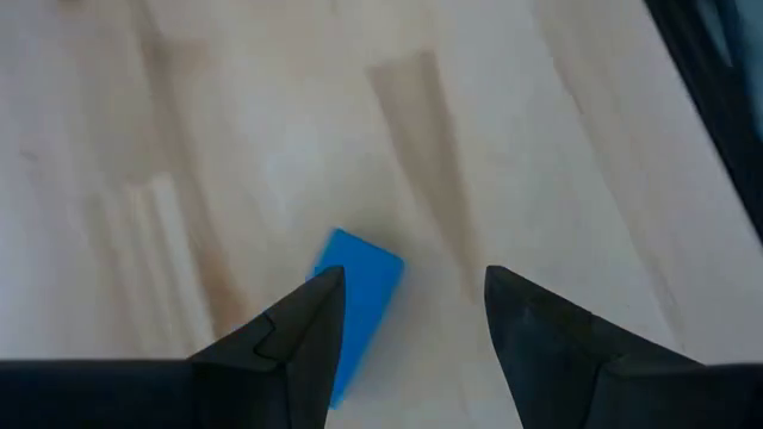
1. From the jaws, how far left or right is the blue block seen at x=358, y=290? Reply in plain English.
For the blue block seen at x=358, y=290: 20 millimeters to the left.
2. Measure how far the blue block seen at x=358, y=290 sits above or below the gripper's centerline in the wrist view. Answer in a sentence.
Move 21 millimeters down.
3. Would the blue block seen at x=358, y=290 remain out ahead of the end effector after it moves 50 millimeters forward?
no
